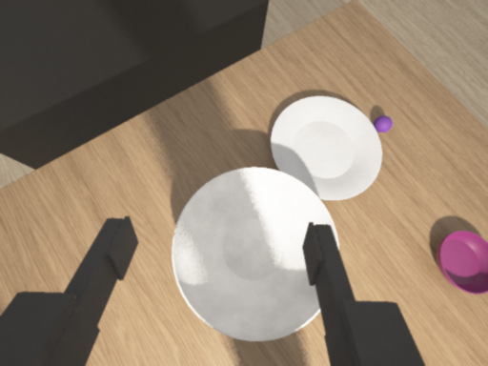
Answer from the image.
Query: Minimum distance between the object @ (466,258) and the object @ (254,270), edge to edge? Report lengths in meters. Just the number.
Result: 0.18
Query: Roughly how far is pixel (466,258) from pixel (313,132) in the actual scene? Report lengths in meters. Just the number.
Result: 0.32
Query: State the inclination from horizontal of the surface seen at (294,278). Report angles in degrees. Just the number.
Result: 38
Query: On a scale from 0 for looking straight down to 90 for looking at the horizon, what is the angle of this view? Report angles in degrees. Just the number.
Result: 17
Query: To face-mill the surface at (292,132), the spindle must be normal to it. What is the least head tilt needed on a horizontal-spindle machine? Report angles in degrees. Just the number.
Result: 69
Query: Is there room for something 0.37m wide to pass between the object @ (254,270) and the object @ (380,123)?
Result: No.
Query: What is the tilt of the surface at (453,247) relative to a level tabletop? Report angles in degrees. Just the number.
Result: 0
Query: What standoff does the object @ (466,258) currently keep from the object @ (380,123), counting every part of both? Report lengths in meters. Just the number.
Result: 0.19
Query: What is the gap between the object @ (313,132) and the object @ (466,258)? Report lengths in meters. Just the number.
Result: 0.14
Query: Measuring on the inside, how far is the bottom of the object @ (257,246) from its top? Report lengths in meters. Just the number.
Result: 0.06
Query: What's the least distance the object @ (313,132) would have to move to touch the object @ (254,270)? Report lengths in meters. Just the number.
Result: 0.03
